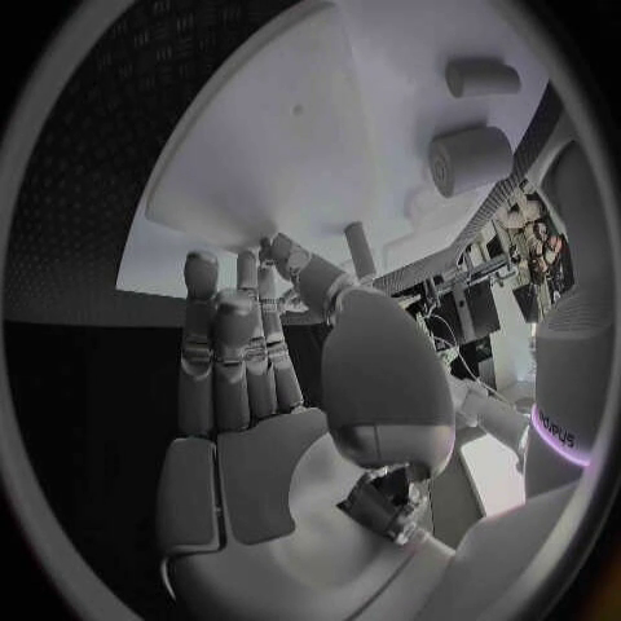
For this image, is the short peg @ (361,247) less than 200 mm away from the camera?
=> Yes.
